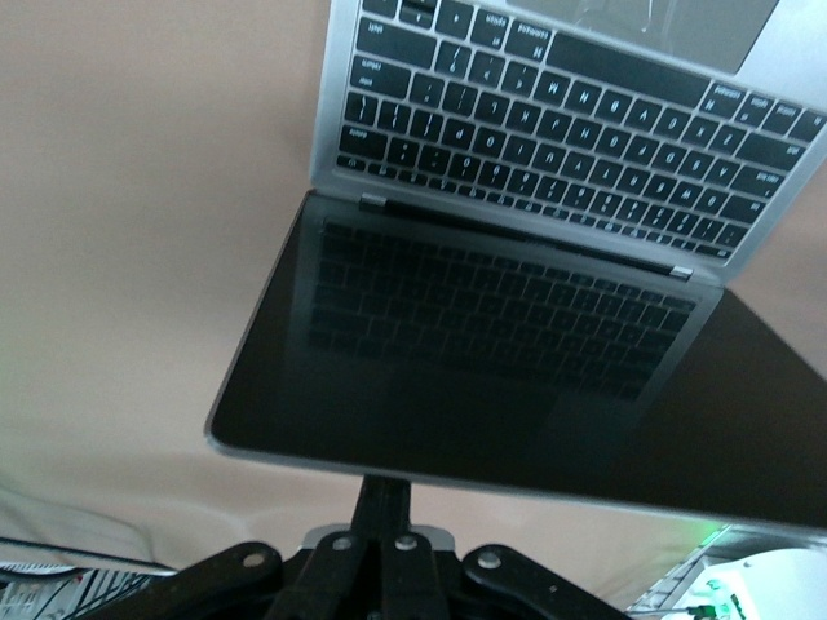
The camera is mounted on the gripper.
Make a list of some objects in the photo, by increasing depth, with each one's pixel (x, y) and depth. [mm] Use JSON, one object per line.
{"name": "silver laptop", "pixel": [673, 134], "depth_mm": 292}
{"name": "white electronic device", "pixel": [781, 584], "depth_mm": 580}

